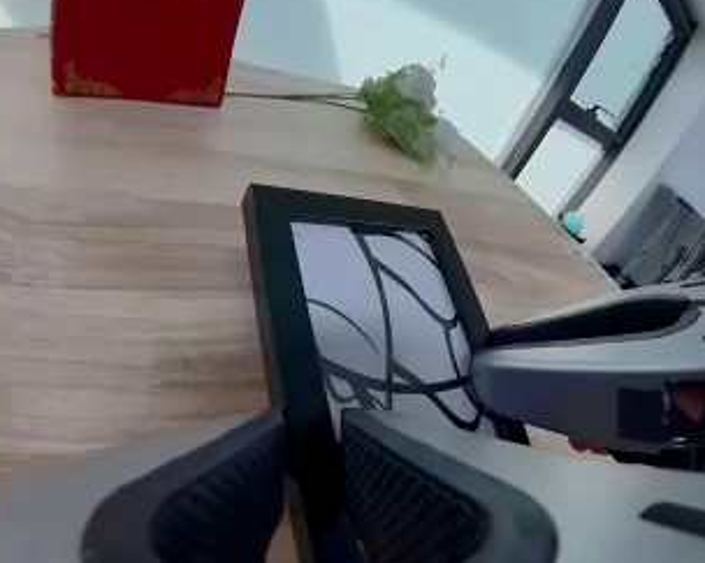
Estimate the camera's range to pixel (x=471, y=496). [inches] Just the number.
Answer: 2.6
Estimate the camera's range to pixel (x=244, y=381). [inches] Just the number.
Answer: 5.8
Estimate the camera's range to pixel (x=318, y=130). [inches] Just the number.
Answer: 14.7
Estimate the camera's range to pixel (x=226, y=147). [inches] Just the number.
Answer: 10.8
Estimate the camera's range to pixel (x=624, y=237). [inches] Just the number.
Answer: 82.8
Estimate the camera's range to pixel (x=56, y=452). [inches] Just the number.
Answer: 3.7
